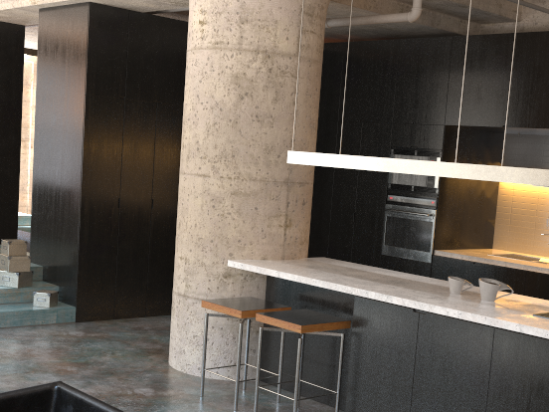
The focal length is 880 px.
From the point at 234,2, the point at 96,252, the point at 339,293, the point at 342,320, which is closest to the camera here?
the point at 342,320

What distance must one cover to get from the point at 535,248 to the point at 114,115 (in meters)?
4.40

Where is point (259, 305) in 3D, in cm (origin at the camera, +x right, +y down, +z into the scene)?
(-11, 70, 619)

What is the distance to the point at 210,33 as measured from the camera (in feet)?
22.2

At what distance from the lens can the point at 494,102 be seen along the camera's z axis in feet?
26.6

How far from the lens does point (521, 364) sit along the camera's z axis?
4.65 m

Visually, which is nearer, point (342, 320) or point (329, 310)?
point (342, 320)

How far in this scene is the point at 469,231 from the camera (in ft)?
29.5

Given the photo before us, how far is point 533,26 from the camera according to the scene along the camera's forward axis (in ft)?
29.5

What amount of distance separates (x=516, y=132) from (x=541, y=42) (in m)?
1.31

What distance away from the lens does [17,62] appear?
1066 centimetres

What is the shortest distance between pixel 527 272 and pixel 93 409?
17.2ft

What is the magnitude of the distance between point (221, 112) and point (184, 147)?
49 centimetres

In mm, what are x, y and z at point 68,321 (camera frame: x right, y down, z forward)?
(-1973, 1115, 8557)

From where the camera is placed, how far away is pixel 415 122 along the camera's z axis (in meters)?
8.84

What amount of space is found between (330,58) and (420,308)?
508 centimetres

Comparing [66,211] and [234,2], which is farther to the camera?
[66,211]

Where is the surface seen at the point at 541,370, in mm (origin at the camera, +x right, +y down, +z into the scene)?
(1417, 872, 4554)

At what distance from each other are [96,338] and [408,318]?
3.64m

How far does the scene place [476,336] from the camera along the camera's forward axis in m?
4.88

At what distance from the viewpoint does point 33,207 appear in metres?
9.27

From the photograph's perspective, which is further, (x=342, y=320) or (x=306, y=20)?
(x=306, y=20)

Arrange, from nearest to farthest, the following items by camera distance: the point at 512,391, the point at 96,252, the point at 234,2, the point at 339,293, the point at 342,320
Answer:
the point at 512,391 < the point at 342,320 < the point at 339,293 < the point at 234,2 < the point at 96,252
